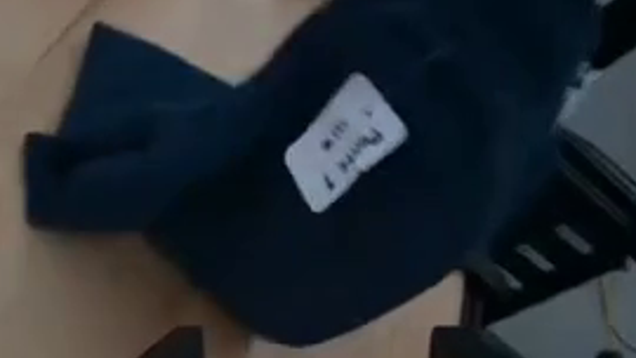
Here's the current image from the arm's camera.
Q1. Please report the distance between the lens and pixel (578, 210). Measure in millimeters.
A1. Somewhere near 767 millimeters.

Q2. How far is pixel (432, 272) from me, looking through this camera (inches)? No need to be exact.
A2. I'd estimate 13 inches.

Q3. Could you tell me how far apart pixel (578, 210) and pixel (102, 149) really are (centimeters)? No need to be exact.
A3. 53 centimeters

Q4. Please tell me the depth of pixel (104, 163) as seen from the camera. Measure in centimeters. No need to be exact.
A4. I'd estimate 36 centimeters.

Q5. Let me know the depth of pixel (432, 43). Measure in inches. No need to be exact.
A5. Depth: 11 inches.

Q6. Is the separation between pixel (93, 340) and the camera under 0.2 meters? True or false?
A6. false

